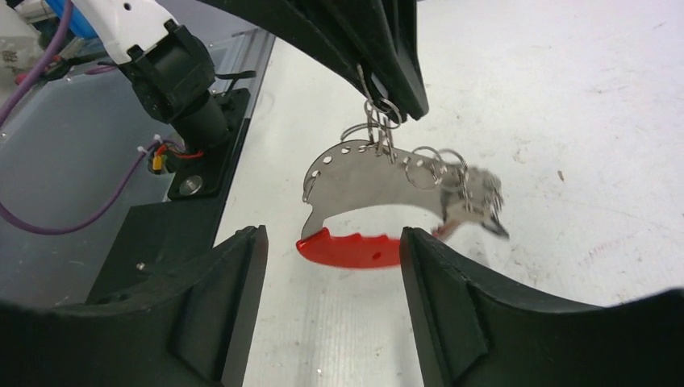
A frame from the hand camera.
The approach depth from the fingertips to the red grip located at (355, 251) is about 28 mm.
Aligning the TCP with the red grip located at (355, 251) requires a shift to the right.
